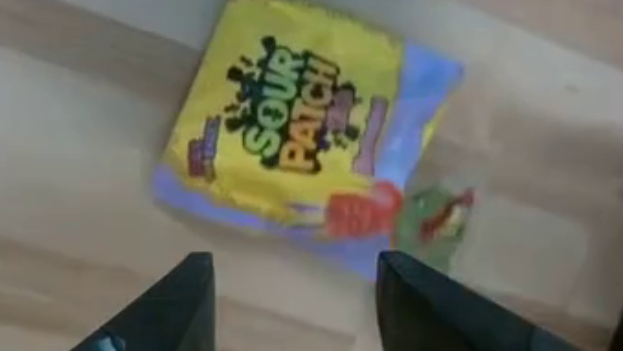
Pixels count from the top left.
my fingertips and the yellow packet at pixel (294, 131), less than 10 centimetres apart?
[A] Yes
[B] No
A
